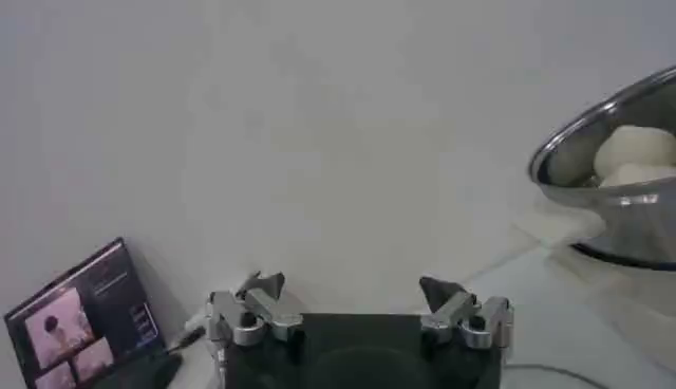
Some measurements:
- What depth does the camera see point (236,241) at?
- 73.1 cm
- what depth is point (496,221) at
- 65.4 cm
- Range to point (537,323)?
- 48.9 cm
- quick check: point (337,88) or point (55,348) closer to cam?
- point (337,88)
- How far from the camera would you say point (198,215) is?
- 73.0 cm
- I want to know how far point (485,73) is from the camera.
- 59.9 cm
